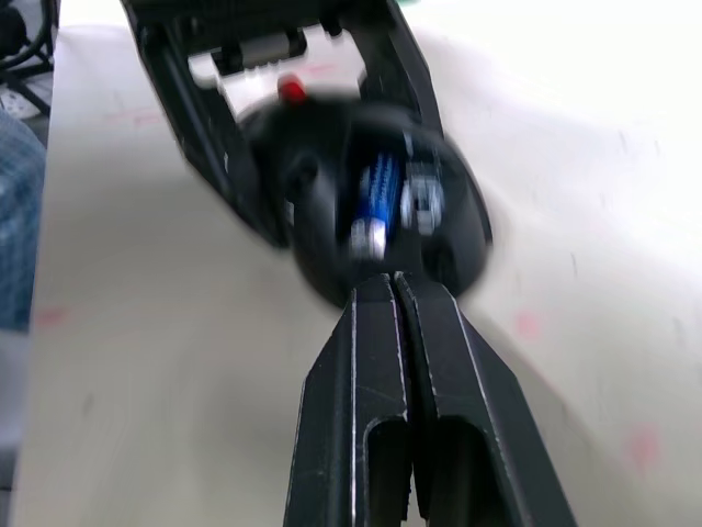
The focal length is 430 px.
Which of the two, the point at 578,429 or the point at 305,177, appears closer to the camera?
the point at 578,429

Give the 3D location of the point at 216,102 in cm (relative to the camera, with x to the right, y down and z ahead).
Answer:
(-3.8, -4.5, 12.1)

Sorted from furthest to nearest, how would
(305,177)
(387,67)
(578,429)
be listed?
(387,67) > (305,177) > (578,429)

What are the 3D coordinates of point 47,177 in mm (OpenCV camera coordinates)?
(-121, -33, 169)

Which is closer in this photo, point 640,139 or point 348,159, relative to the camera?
point 348,159

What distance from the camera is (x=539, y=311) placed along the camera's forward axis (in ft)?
0.38

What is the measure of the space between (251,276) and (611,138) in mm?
148

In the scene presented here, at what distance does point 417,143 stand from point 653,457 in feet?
0.31

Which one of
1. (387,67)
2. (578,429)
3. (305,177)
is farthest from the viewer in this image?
(387,67)

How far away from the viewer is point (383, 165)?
120 millimetres

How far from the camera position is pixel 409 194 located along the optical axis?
116mm

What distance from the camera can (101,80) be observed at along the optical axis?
0.23 metres

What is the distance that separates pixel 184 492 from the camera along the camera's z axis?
89 mm

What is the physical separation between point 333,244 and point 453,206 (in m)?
0.03

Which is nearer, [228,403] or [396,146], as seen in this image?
[228,403]

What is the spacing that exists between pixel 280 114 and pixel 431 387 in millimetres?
105

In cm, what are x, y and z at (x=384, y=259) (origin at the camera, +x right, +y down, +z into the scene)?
(0.8, 0.0, 10.9)

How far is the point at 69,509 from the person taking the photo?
0.288ft

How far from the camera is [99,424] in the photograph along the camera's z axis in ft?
0.33

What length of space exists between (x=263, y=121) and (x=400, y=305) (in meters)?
0.08

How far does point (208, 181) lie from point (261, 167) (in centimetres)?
1.6

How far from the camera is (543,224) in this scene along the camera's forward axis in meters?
0.14

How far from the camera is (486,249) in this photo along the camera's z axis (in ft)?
0.41
